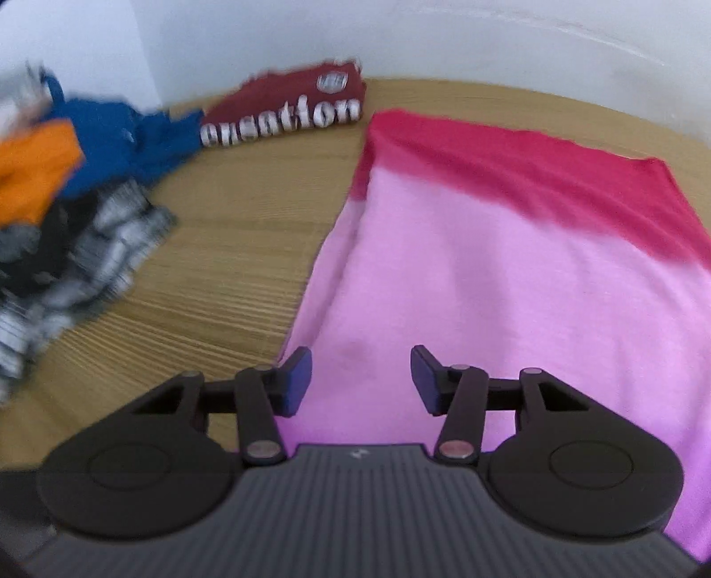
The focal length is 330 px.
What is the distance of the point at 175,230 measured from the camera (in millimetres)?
346

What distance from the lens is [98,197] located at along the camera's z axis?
30.1 centimetres

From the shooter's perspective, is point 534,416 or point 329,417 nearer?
point 534,416

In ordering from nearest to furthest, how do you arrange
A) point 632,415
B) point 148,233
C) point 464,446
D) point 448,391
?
point 464,446 → point 448,391 → point 632,415 → point 148,233

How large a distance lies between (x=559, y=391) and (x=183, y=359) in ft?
0.85

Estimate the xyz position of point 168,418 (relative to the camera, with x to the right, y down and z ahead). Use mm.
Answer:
(-46, 26, 65)

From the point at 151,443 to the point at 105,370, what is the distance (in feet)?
0.89

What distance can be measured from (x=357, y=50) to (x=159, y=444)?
2.256 ft

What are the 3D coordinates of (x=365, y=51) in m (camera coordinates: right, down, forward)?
(0.006, -0.493, 0.496)

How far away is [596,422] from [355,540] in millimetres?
61

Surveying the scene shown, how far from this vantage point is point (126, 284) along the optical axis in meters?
0.31

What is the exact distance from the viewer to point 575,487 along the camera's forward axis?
0.04 m

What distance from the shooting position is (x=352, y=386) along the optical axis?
0.20m

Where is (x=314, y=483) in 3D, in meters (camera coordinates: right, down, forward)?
(-0.008, 0.031, 0.051)

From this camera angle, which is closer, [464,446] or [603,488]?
[603,488]

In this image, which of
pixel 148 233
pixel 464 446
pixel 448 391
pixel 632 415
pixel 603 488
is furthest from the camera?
pixel 148 233

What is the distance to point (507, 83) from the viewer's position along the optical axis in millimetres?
478

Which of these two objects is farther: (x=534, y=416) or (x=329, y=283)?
(x=329, y=283)

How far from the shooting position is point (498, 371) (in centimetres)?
19.9

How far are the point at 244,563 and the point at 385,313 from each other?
208 mm

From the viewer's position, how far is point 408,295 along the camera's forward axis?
0.24m

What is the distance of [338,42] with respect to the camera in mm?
487

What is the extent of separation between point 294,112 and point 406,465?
1.520 ft
